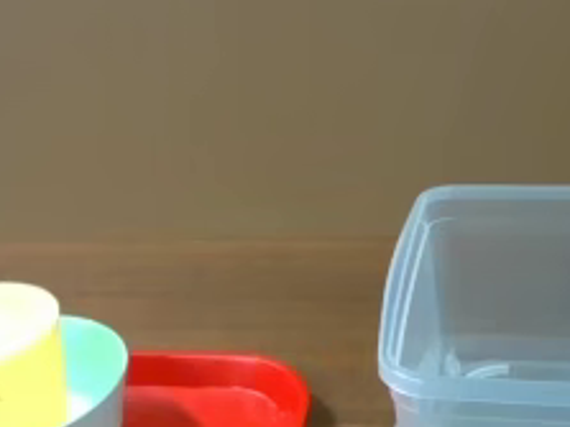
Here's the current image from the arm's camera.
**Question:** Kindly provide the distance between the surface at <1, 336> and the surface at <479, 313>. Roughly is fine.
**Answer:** 244mm

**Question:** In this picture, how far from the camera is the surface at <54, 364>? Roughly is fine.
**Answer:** 363mm

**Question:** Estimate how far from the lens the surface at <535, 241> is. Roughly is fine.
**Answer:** 419mm

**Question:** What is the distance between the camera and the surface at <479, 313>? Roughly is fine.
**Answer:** 451mm

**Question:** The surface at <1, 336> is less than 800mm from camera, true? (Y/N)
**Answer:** Y

